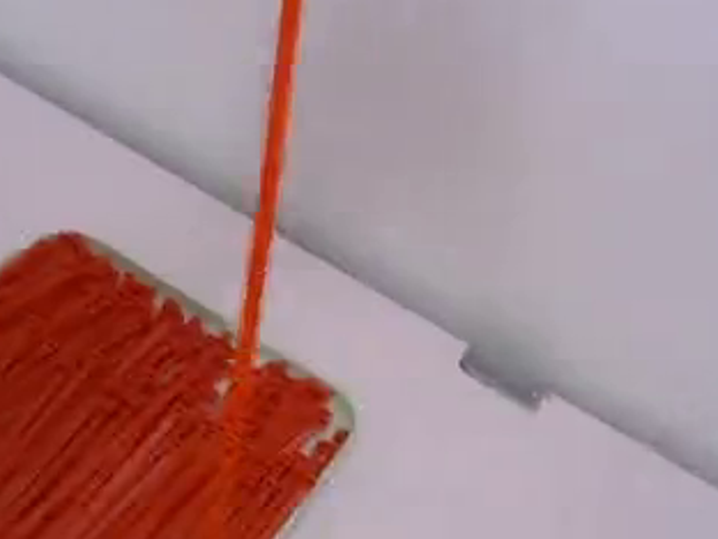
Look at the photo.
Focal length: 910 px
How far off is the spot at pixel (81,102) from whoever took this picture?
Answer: 0.798 metres
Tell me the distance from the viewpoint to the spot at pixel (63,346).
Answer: 0.560 metres
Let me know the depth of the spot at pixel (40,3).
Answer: 0.767 metres
